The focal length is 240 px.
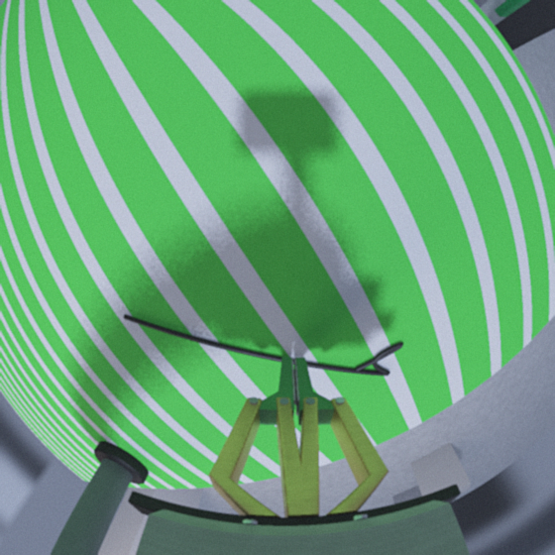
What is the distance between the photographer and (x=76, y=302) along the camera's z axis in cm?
16.7

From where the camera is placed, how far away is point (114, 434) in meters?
0.222

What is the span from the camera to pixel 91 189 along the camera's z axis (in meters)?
0.138

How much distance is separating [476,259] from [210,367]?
217 mm

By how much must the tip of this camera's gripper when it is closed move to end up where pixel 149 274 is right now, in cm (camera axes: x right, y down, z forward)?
(-10.0, -5.9, 0.2)

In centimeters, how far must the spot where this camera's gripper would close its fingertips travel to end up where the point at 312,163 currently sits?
12.6

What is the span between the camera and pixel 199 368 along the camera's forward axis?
0.572 ft

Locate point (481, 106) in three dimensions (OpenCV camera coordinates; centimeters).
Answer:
(15.3, -12.9, 10.5)

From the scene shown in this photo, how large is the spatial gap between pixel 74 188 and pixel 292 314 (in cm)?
19.7

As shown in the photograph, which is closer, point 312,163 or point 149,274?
point 312,163

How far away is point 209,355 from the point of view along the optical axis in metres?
0.170

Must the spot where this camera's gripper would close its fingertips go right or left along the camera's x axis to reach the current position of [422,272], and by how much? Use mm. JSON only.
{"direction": "right", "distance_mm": 87}

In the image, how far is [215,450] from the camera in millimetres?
208

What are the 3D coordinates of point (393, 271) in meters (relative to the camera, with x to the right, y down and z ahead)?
(0.075, -0.004, 0.145)

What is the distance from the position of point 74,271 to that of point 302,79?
0.225 meters

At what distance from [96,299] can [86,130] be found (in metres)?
0.139

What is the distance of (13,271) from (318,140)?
34.2cm

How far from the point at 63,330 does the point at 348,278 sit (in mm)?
269

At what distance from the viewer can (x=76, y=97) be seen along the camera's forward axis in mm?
115

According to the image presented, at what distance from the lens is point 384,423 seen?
186mm

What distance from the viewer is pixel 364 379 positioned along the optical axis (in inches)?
6.70

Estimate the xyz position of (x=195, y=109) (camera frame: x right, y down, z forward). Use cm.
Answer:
(-5.1, -10.5, 12.2)
